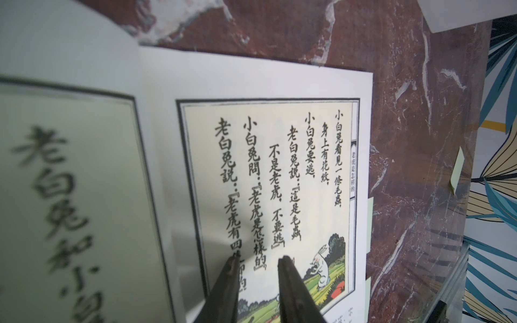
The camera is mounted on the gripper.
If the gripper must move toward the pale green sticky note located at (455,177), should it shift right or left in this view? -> right
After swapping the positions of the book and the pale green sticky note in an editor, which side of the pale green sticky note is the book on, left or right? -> right
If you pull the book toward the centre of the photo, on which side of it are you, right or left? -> right
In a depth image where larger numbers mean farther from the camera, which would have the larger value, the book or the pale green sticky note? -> the pale green sticky note
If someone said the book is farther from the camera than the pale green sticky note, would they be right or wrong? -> wrong
